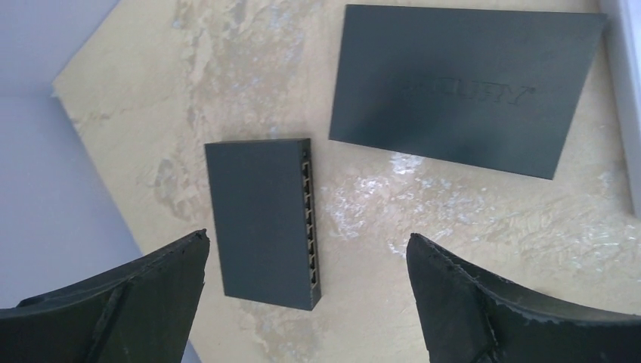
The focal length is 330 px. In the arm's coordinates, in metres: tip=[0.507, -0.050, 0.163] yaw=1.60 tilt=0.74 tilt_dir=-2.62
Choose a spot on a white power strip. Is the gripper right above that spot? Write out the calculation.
White power strip: pixel (617, 41)
Where the gripper would land: (380, 182)
Offset right in the image ≈ 0.141 m
Offset up in the image ≈ 0.100 m
Image right, in the arm's axes = (cos(yaw), sin(yaw)) = (cos(1.60), sin(1.60)) = (-0.029, 1.000)
Image up, in the arm's axes = (-sin(yaw), cos(yaw)) = (-1.000, -0.029)
Move = offset right × image right + offset up × image up = 0.141 × (-0.029, 1.000) + 0.100 × (-1.000, -0.029) = (-0.104, 0.138) m
Goal = tip + move = (0.507, -0.050) + (-0.104, 0.138) = (0.403, 0.088) m
Distance to move = √((-0.104)² + 0.138²) = 0.173 m
Lined up (within 0.02 m)? 0.173 ≥ 0.02, so no
